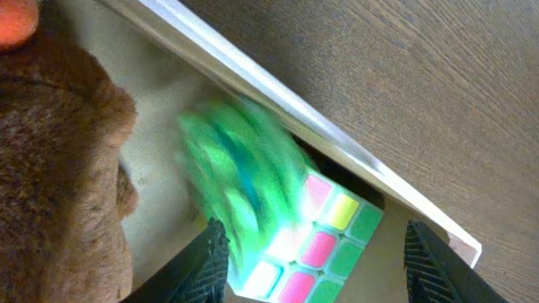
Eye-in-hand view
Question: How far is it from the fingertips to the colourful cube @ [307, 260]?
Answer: ~0.067 meters

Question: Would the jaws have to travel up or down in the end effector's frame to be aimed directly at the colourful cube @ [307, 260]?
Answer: down

